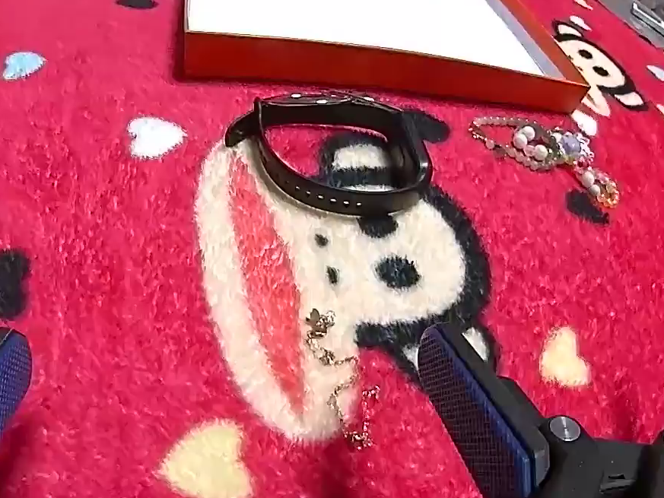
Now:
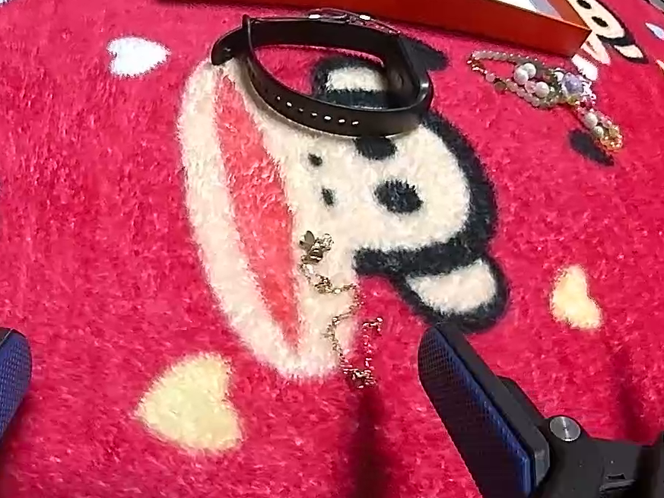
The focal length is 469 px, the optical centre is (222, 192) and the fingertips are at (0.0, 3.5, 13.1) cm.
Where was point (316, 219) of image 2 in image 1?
[321, 297]
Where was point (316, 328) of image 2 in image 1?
[320, 397]
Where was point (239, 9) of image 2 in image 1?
[251, 88]
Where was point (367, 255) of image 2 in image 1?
[368, 329]
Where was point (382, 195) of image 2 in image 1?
[382, 272]
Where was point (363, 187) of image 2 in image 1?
[365, 265]
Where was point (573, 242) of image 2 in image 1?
[565, 305]
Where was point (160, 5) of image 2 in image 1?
[177, 84]
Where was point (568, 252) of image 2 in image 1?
[559, 315]
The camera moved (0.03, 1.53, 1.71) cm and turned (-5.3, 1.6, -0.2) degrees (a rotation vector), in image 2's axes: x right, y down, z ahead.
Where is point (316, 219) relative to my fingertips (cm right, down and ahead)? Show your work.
Same point in image 1: (321, 297)
Lens distortion: too large to triangulate
Estimated depth ≈ 16.8 cm
Right of the camera = (x - centre x) * depth / focal length = (316 - 222) * 16.8 / 469 = 3.4 cm
Down from the camera = (y - centre y) * depth / focal length = (219 - 192) * 16.8 / 469 = 1.0 cm
Offset = (right, down, depth) - fingertips = (3.4, 1.0, 16.8) - (0.0, 3.5, 13.1) = (3.4, -2.5, 3.7) cm
Between the fingers? no
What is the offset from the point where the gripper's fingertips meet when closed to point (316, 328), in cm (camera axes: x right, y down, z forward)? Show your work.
Same point in image 1: (320, 397)
Lens distortion: too large to triangulate
Estimated depth ≈ 14.4 cm
Right of the camera ≈ 3.0 cm
Down from the camera ≈ 4.4 cm
Offset = (right, down, depth) - fingertips = (3.0, 4.4, 14.4) - (0.0, 3.5, 13.1) = (3.0, 0.9, 1.3) cm
Between the fingers? maybe
